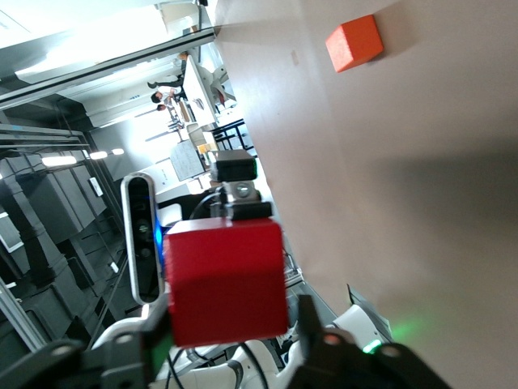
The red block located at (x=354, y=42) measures 7.5 cm across.
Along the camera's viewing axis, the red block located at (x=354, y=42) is 41.2 cm out.
